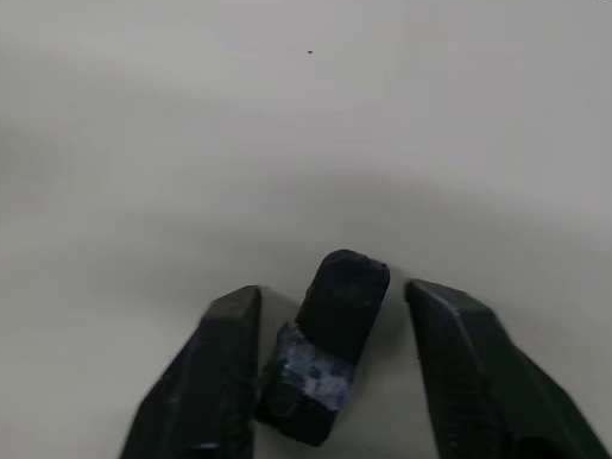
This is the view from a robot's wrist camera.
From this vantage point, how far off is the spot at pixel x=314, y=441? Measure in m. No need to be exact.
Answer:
0.09 metres
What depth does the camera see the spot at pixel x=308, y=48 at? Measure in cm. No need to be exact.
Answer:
14 centimetres
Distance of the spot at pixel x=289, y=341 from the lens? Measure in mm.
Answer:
92 millimetres
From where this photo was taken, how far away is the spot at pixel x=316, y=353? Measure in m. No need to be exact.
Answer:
0.09 metres
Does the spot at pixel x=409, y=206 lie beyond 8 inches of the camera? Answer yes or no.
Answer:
No
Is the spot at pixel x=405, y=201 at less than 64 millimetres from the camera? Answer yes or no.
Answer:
No
